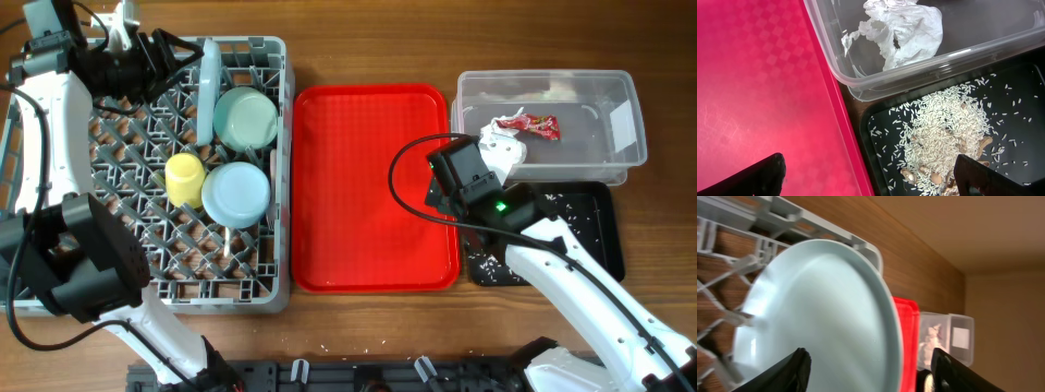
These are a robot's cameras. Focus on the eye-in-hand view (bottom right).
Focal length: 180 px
How long is a straight line from the fingertips to the light blue plate @ (822, 315)? I need it in metres.
0.078 m away.

Is the separation between the grey dishwasher rack @ (779, 223) and the tool tip below 0.12 m? Answer yes or no.
No.

